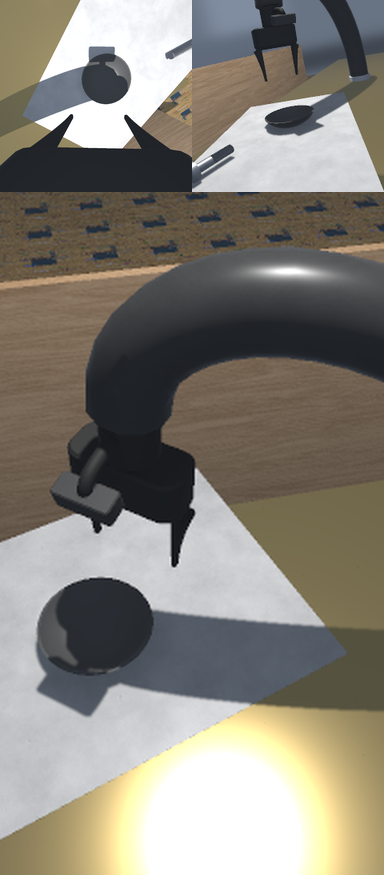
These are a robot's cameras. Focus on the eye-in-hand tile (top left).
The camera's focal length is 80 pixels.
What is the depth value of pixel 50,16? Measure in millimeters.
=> 216 mm.
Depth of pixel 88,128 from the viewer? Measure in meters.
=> 0.295 m.
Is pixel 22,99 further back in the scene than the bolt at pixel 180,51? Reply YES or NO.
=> YES.
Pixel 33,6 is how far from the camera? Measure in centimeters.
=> 21.1 cm.
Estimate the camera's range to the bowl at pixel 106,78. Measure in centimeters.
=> 25.2 cm.
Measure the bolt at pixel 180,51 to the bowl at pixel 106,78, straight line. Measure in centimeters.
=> 20.5 cm.
